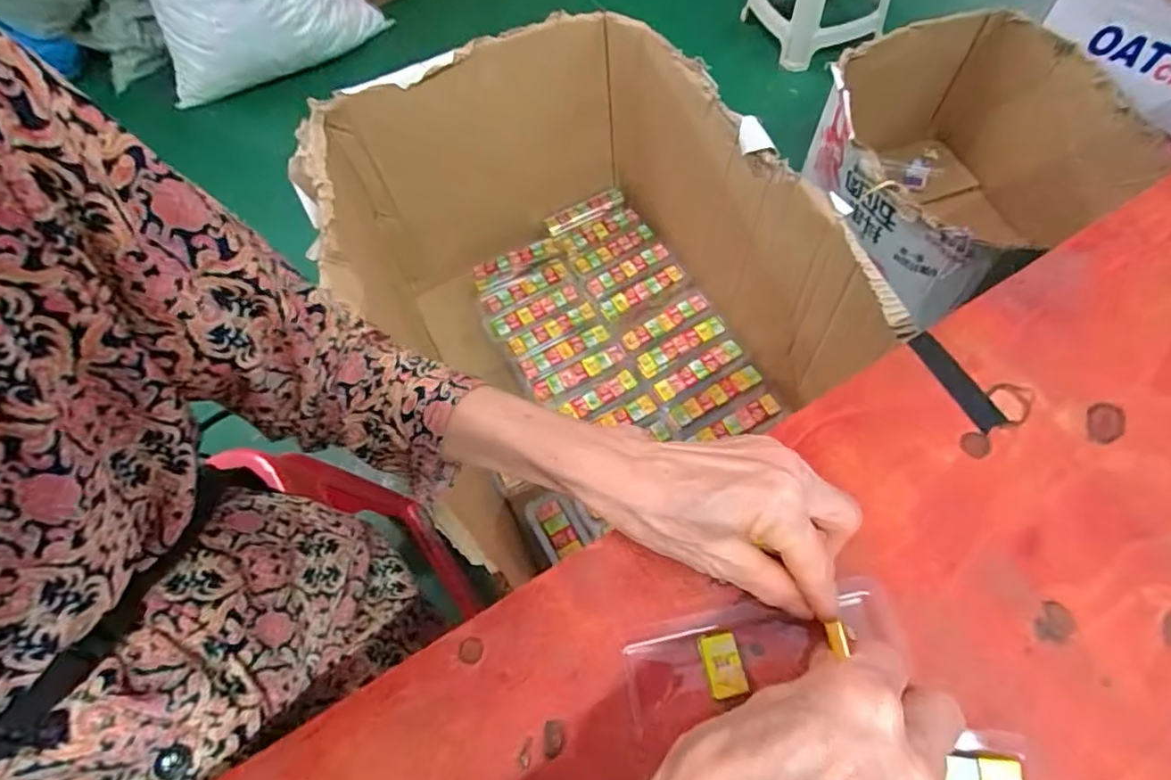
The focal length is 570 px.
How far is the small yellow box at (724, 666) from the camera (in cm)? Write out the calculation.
Edge pixels: (713, 632), (733, 700)
Actual size ≈ 3.4 cm
Apparent size = √((733 - 713)² + (700 - 632)²) = 71 px
Depth = focal length × actual size / apparent size = 570 × 3.4 / 71 = 27.3 cm
